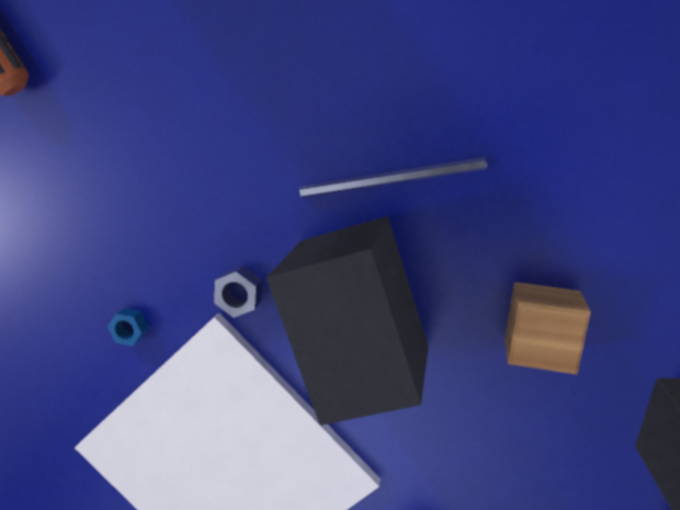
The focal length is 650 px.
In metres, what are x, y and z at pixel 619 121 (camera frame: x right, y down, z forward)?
(0.091, -0.044, 0.215)

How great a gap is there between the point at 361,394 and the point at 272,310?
0.205 ft

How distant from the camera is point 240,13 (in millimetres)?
228

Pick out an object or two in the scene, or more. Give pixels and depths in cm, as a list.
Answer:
- block [352, 323]: 20.2 cm
- cube [546, 328]: 21.5 cm
- nut [229, 299]: 25.4 cm
- tile [225, 440]: 27.1 cm

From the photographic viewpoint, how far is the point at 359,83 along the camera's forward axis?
0.227 meters

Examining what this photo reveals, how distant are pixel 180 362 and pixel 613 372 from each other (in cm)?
16.6

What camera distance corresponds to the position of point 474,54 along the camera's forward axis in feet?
0.714

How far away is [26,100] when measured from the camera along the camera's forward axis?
251 millimetres

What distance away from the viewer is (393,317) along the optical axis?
200 millimetres

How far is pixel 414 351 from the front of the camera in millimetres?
218

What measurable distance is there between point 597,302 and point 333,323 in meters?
0.098

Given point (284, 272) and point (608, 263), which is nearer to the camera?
point (284, 272)

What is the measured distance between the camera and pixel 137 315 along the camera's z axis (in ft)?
0.866

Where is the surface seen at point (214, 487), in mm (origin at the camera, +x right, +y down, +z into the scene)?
(-53, 99, 278)

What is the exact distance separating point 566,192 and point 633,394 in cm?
7.9

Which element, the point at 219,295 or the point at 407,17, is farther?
the point at 219,295

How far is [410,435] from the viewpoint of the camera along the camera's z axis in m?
0.261

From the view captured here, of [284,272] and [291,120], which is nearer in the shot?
[284,272]
